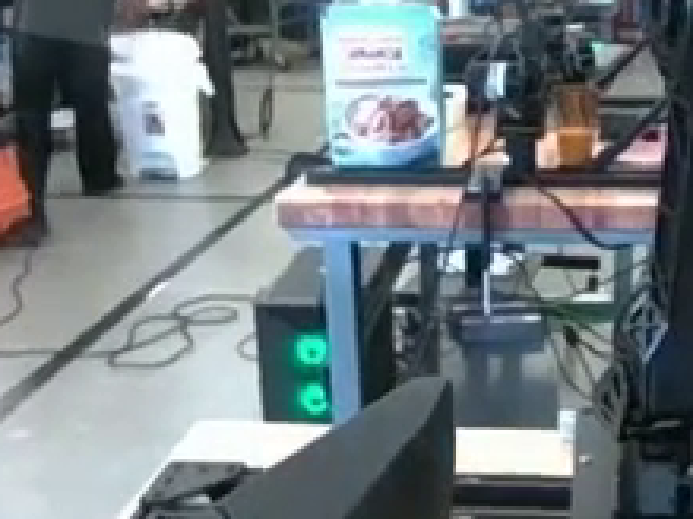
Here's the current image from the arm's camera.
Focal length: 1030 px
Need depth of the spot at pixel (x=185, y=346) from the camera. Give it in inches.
about 141.1 in
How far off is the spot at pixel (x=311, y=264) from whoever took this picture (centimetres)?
about 260.8 cm
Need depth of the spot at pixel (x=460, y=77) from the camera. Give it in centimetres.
about 224.7 cm
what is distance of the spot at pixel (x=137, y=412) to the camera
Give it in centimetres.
about 312.9 cm
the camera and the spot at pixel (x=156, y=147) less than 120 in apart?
no
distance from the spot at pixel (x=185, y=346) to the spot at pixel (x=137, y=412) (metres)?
about 0.483 m
